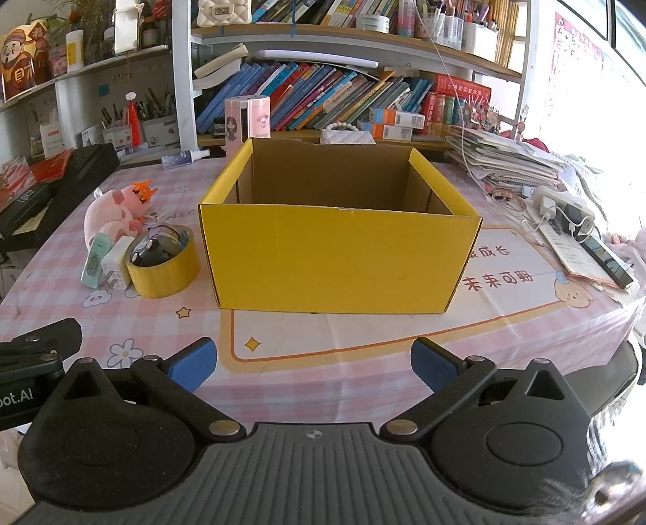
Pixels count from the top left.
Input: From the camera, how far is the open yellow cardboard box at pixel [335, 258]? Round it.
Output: about 25 centimeters
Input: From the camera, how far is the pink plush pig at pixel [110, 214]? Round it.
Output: about 32 centimeters
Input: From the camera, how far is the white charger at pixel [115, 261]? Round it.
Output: about 28 centimeters
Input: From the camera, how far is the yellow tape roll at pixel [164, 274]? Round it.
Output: about 29 centimeters
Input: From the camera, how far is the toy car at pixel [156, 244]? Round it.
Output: about 27 centimeters
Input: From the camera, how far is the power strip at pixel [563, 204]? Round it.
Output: about 48 centimeters
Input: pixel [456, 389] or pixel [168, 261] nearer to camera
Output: pixel [456, 389]
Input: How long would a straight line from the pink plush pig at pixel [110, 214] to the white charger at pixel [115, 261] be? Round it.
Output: about 8 centimeters
